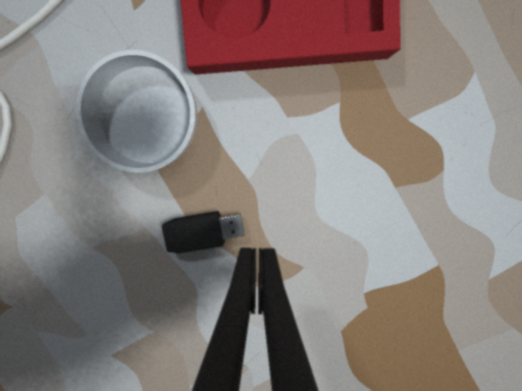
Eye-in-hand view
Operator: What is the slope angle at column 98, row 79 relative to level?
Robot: 83°.
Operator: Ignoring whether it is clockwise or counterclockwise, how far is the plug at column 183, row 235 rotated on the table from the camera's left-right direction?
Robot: 10°.
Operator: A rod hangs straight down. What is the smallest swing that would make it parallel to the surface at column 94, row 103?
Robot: 10°.
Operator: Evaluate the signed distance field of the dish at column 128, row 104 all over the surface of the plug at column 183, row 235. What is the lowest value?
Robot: 2.8 centimeters.
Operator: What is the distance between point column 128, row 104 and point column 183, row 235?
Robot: 7.4 centimeters.
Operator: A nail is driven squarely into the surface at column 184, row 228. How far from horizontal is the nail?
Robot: 90°.
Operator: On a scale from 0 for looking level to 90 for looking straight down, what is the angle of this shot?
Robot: 82°.
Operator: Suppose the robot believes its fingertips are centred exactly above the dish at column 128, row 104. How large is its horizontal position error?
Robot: 8.5 centimeters.
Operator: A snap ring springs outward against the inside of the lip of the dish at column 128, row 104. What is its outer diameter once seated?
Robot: 5.3 centimeters.
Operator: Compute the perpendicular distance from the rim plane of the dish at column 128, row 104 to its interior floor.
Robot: 1.4 centimeters.
